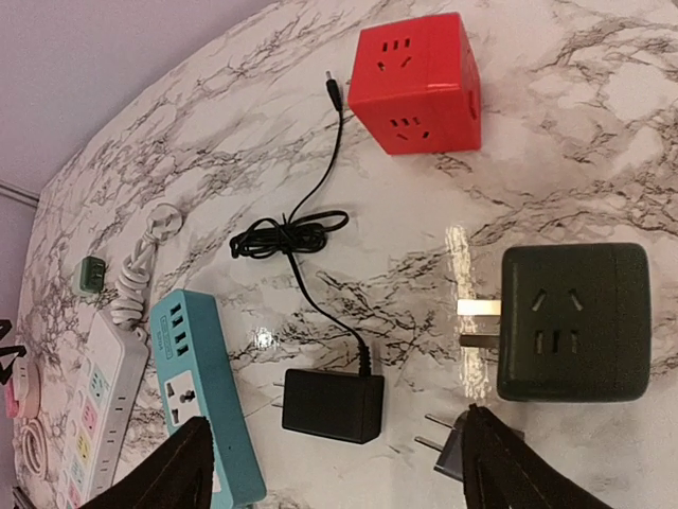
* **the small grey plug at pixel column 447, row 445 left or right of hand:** right
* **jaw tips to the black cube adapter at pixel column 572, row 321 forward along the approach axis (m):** 0.02
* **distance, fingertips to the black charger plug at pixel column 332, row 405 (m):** 0.08
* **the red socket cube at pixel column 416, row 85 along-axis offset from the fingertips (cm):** 11
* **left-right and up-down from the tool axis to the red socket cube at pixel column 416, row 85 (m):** 0.04 right, 0.09 up
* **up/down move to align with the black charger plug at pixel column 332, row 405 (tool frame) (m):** 0.06 down
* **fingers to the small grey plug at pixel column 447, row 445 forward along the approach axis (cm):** 3
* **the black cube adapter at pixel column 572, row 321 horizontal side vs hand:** right
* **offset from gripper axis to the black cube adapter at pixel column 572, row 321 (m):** 0.08 right, 0.02 up
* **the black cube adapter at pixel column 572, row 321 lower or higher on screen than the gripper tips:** higher
